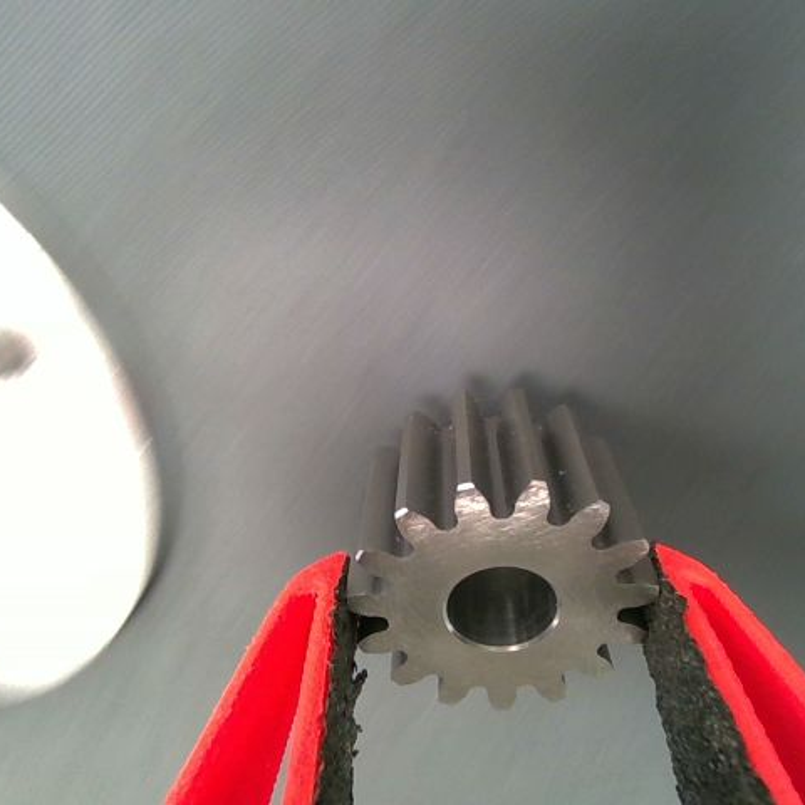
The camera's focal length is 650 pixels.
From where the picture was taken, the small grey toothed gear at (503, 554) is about 8 cm away.
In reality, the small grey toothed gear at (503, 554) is 4 cm wide.
